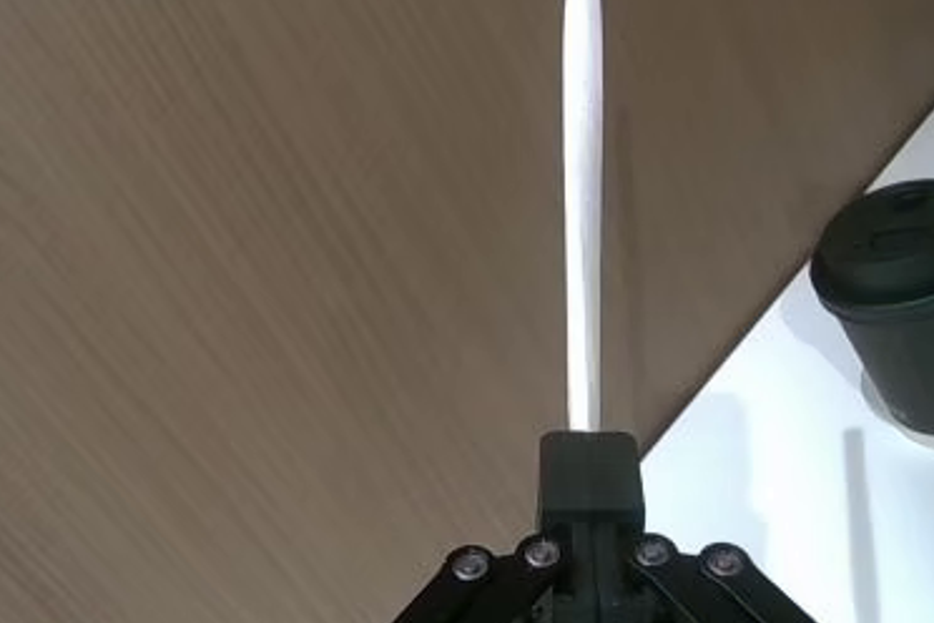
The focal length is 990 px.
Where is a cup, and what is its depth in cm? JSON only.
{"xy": [912, 265], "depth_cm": 40.9}
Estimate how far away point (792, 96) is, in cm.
64.3
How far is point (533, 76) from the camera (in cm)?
50.1
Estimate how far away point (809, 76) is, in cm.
65.5
